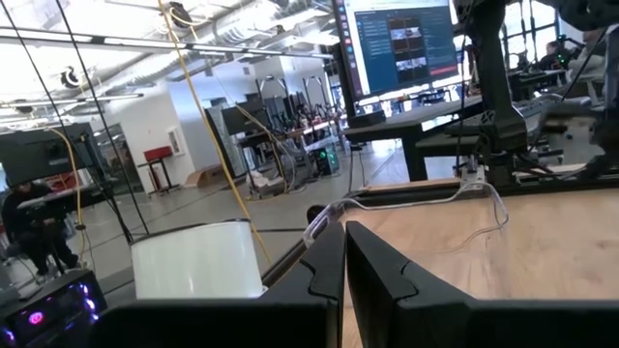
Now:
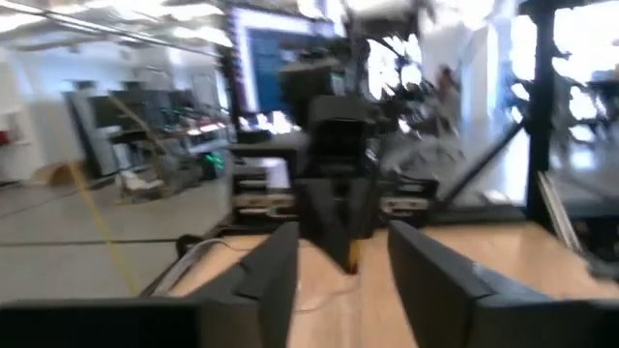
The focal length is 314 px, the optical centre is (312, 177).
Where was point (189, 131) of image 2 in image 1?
[304, 131]
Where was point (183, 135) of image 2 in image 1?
[299, 135]
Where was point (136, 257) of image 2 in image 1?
[267, 244]
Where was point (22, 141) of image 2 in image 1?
[179, 153]
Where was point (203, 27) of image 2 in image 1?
[309, 31]
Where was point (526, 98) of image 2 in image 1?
out of view
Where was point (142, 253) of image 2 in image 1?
[272, 241]
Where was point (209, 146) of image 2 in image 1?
[322, 143]
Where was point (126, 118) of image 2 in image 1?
[251, 124]
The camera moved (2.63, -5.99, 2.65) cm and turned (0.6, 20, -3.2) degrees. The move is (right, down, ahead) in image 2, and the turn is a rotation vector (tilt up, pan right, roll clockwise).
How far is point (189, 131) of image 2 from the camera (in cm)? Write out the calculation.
Match in image 1: (304, 131)
Lens distortion: small
Without the rotation = (304, 131) rotated by (-0.6, -20, 3.2) degrees = (192, 128)
Shift in x = 192 - 189 = 3 px, too small to triangulate
Estimated depth ≈ 469.7 cm
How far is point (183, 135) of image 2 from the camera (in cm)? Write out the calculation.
Match in image 1: (299, 135)
Lens distortion: small
Without the rotation = (299, 135) rotated by (-0.6, -20, 3.2) degrees = (186, 131)
Shift in y = 131 - 135 = -4 px, too small to triangulate
Estimated depth ≈ 460.7 cm
